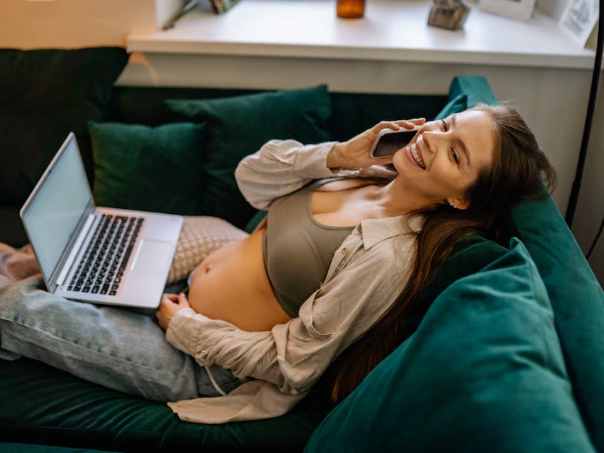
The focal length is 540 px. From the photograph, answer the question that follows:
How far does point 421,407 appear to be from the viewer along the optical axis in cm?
71

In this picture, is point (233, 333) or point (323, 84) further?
point (323, 84)

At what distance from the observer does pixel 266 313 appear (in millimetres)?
1315

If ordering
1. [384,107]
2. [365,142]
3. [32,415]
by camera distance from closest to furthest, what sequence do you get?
[32,415], [365,142], [384,107]

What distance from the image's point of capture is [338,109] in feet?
6.09

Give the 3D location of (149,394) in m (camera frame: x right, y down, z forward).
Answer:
(-0.35, 0.38, 1.24)

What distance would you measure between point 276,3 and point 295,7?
95 mm

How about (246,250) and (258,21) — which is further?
(258,21)

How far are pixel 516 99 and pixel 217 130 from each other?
1.01 meters

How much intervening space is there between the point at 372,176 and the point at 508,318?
74 centimetres

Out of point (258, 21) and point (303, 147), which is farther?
point (258, 21)

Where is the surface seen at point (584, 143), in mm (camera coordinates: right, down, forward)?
(729, -215, 1391)

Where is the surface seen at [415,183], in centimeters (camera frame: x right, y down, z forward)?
(24, -9, 117)

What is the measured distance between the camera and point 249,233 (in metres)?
1.73

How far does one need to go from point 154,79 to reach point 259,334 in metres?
1.19

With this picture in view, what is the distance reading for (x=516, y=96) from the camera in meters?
1.90

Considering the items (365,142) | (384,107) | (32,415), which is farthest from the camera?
(384,107)

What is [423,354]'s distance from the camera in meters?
0.76

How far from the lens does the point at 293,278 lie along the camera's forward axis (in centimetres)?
123

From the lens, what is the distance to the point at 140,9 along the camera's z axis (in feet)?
6.11

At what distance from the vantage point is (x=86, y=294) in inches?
52.8

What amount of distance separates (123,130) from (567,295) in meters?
1.39

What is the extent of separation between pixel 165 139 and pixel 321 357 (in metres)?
0.94
